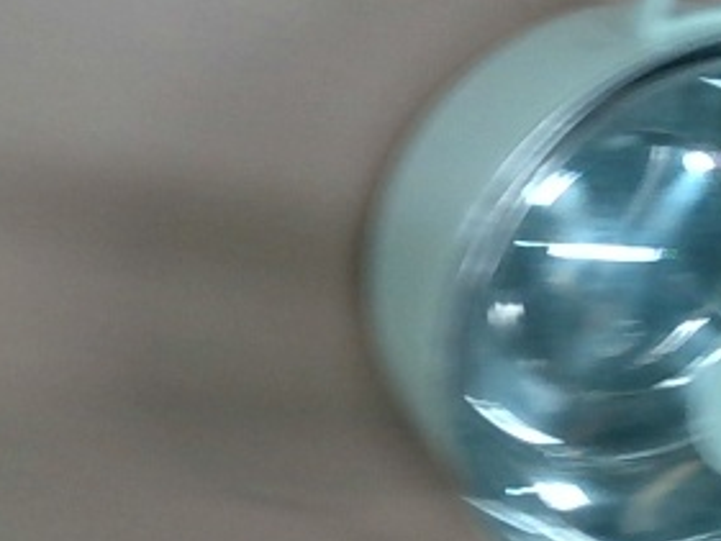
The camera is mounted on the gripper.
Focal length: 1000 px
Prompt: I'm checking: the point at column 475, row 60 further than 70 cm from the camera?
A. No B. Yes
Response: A

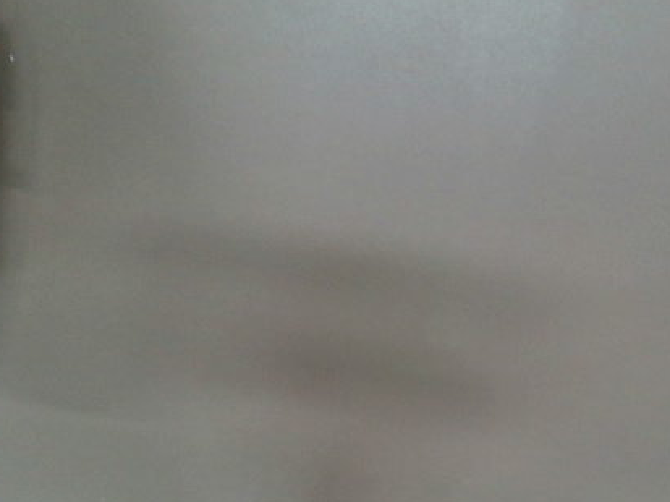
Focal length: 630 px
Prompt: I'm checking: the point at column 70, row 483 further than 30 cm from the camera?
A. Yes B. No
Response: A

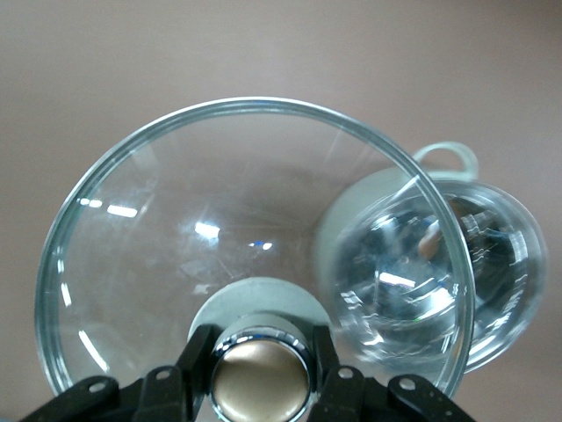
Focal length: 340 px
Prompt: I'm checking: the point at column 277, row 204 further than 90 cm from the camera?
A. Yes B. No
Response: B

